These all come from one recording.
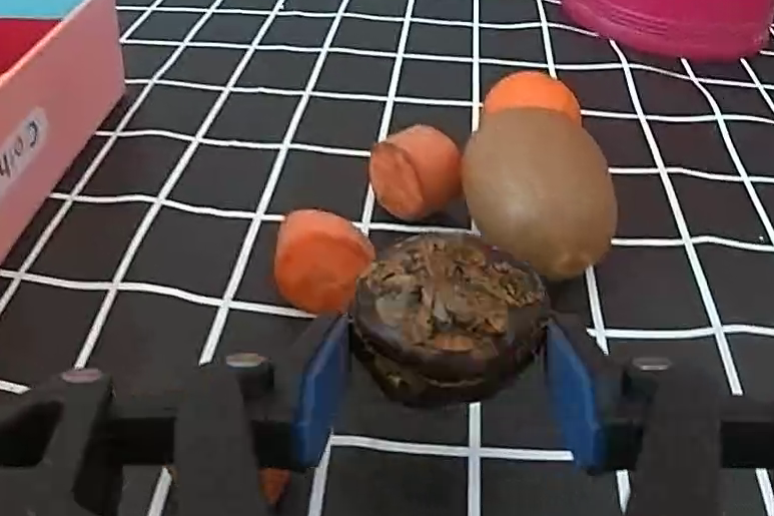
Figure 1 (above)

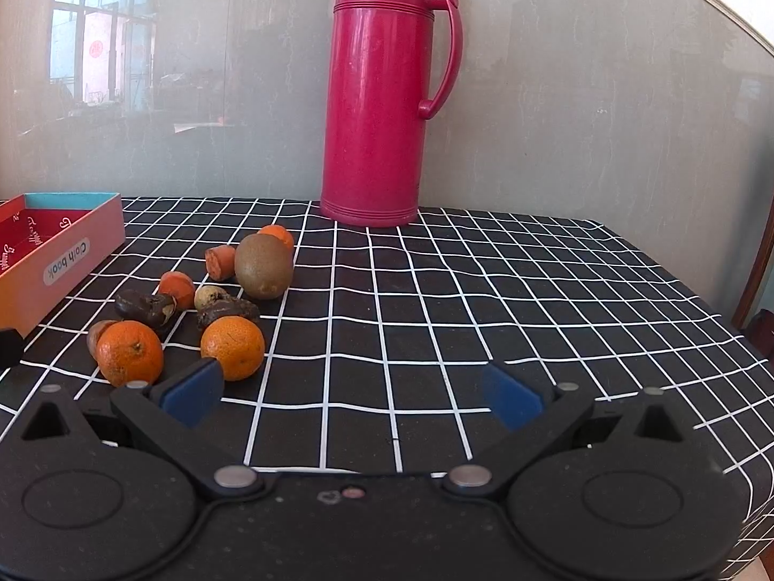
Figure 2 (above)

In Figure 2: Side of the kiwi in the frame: left.
